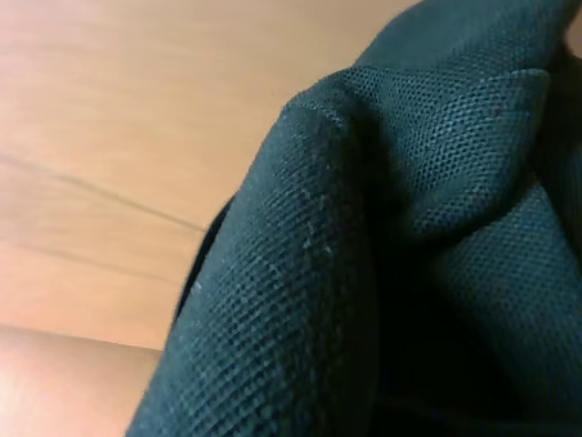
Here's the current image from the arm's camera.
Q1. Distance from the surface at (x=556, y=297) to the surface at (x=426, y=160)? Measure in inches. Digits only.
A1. 1.4

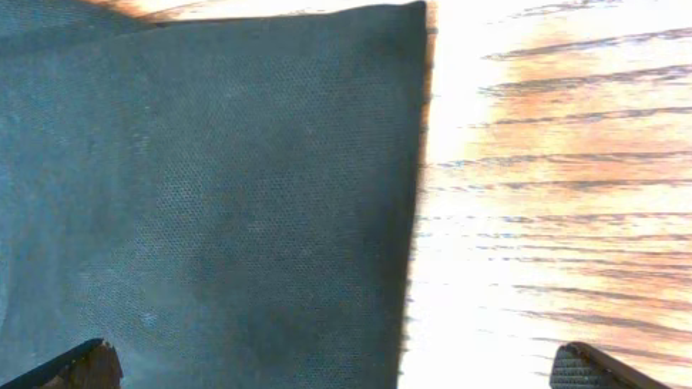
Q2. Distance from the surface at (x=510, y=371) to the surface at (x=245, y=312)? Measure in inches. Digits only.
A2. 3.6

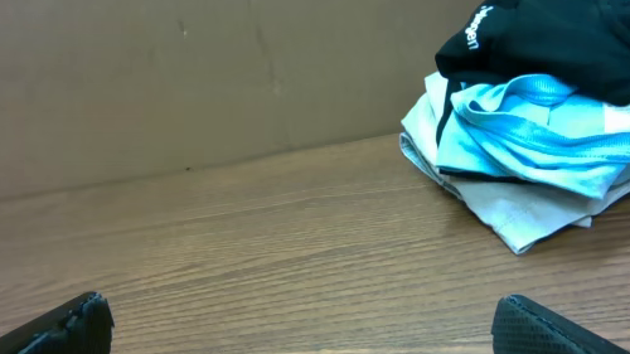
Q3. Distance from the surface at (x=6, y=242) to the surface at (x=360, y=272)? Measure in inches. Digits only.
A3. 21.5

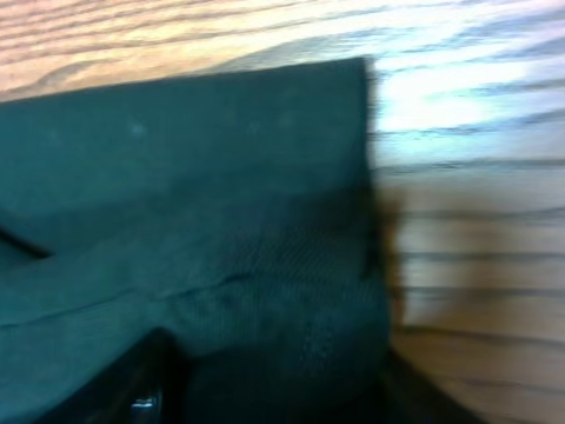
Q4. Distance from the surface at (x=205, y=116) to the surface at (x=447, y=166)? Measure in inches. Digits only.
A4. 2.5

